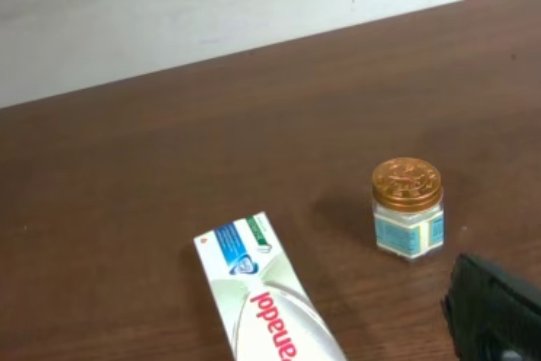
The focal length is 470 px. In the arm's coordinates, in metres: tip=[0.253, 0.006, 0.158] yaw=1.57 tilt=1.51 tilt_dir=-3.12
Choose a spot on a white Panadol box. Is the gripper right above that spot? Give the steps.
White Panadol box: pixel (282, 341)
Where the gripper would land: below the picture
Gap right in the picture ≈ -0.003 m
Gap up in the picture ≈ 0.081 m
Picture right, in the arm's axes = (cos(yaw), sin(yaw)) = (cos(1.57), sin(1.57)) = (0.001, 1.000)
Picture up, in the arm's axes = (-sin(yaw), cos(yaw)) = (-1.000, 0.001)
Move = gap right · picture right + gap up · picture up = -0.003 · (0.001, 1.000) + 0.081 · (-1.000, 0.001) = (-0.081, -0.003) m
New position = tip + move = (0.253, 0.006) + (-0.081, -0.003) = (0.172, 0.003) m
Length of the move = √((-0.081)² + (-0.003)²) = 0.081 m
Lined up (within 0.02 m)? 0.081 ≥ 0.02, so no
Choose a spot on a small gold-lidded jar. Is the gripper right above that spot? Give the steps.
Small gold-lidded jar: pixel (405, 178)
Where the gripper would land: below the picture
Gap right in the picture ≈ 0.081 m
Gap up in the picture ≈ 0.157 m
Picture right, in the arm's axes = (cos(yaw), sin(yaw)) = (cos(1.57), sin(1.57)) = (0.001, 1.000)
Picture up, in the arm's axes = (-sin(yaw), cos(yaw)) = (-1.000, 0.001)
Move = gap right · picture right + gap up · picture up = 0.081 · (0.001, 1.000) + 0.157 · (-1.000, 0.001) = (-0.157, 0.081) m
New position = tip + move = (0.253, 0.006) + (-0.157, 0.081) = (0.096, 0.087) m
Length of the move = √((-0.157)² + 0.081²) = 0.177 m
Lined up (within 0.02 m)? 0.177 ≥ 0.02, so no
